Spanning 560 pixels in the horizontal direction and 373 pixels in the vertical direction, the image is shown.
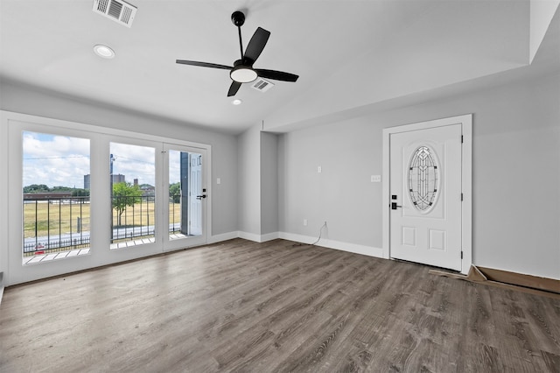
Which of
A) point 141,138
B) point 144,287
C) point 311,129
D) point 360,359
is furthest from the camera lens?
point 311,129

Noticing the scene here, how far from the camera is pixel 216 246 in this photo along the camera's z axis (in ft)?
16.2

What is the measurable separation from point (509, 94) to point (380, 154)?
1735 mm

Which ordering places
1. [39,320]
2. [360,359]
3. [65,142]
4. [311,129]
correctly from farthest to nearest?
[311,129] → [65,142] → [39,320] → [360,359]

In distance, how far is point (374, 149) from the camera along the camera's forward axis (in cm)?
417

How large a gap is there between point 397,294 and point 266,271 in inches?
67.0

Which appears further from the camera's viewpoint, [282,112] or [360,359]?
[282,112]

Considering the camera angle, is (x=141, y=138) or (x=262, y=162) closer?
(x=141, y=138)

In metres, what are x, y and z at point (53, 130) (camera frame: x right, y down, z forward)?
(-3.18, -0.79, 3.33)

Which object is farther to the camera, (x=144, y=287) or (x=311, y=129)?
(x=311, y=129)

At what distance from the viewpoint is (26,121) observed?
10.2 ft

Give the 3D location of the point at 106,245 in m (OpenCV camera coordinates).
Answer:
(-2.76, 0.94, 3.77)

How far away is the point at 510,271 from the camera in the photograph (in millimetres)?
3027

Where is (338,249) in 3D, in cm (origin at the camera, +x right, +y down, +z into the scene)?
(114, 122, 463)

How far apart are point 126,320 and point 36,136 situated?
287 cm

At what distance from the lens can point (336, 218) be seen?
4.70 m

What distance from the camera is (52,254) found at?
3354 mm

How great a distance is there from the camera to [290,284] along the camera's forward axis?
299cm

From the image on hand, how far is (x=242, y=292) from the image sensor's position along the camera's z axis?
275cm

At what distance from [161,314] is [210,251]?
2244 mm

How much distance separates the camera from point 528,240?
2.94m

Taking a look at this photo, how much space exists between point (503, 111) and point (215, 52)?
150 inches

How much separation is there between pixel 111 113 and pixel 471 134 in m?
5.43
